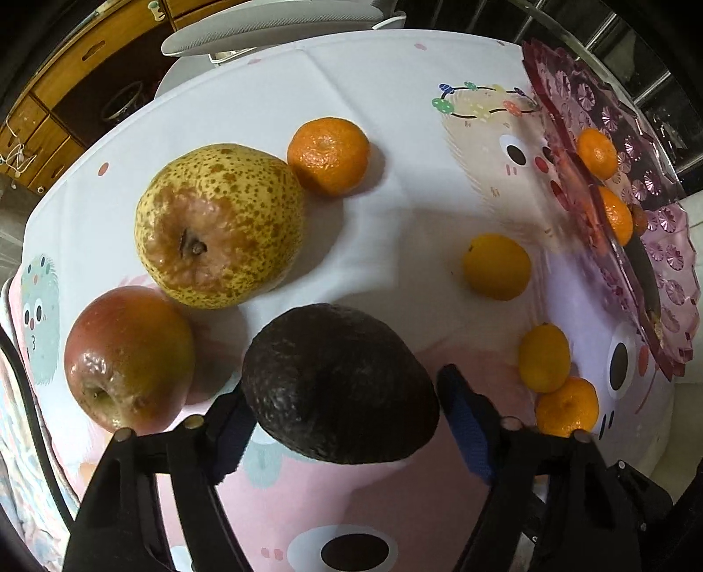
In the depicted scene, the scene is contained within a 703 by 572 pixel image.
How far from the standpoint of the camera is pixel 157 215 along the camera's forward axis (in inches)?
2.71

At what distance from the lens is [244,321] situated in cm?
12.2

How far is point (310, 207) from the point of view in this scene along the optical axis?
130 millimetres

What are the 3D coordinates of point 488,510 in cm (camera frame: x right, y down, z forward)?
(3.1, 4.8, 4.1)

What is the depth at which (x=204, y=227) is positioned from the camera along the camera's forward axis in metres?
0.076

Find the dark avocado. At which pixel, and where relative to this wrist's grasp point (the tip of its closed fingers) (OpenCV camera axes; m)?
(338, 387), offset (-0.003, -0.011, -0.061)

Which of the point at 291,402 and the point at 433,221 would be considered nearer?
the point at 291,402

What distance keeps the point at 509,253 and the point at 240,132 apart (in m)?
0.164

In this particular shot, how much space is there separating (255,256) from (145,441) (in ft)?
0.242

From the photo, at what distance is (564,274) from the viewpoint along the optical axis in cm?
13.8

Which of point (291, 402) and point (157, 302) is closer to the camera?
point (291, 402)

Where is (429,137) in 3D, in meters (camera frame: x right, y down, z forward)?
(0.050, -0.100, 0.142)

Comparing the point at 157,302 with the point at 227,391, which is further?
the point at 227,391

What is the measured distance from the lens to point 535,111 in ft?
0.525

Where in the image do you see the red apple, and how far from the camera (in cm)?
[128,357], 6.9 cm

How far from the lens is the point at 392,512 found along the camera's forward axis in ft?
0.372

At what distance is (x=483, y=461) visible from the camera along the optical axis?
61mm

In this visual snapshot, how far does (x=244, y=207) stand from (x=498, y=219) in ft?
0.449

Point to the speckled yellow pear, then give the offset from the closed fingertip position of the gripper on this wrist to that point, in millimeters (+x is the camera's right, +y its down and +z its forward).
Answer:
(220, 225), offset (-40, -58, -54)

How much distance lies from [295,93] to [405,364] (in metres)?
0.177
